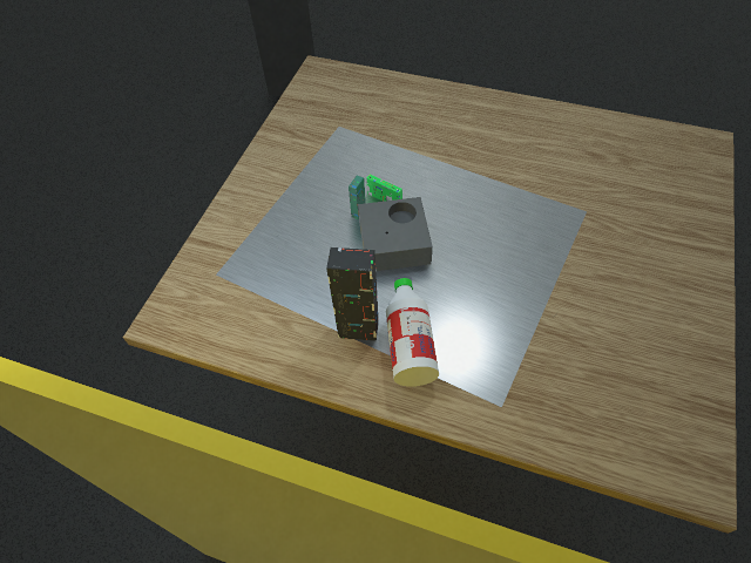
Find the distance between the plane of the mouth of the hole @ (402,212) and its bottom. Approximately 1.0 inches.
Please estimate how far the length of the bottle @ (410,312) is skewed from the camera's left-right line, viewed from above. Approximately 85 degrees.
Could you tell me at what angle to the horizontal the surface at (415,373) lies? Approximately 90 degrees.
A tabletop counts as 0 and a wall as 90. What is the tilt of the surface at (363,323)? Approximately 90 degrees.
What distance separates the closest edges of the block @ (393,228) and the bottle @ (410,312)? Approximately 2.2 inches.
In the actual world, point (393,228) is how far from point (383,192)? Approximately 4.5 inches.
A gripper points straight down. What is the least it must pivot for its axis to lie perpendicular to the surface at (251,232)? Approximately 1 degree.
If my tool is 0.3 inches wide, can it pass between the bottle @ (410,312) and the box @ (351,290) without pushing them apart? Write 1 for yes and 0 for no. 1
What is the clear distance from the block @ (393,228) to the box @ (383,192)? Approximately 0.8 inches.
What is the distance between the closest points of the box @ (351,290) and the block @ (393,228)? Approximately 3.9 inches.
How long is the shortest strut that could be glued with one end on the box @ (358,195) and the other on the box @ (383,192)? Approximately 1.3 inches.
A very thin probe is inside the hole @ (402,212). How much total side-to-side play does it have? Approximately 2.0 inches.
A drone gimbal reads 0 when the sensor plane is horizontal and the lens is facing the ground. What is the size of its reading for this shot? Approximately 34 degrees.
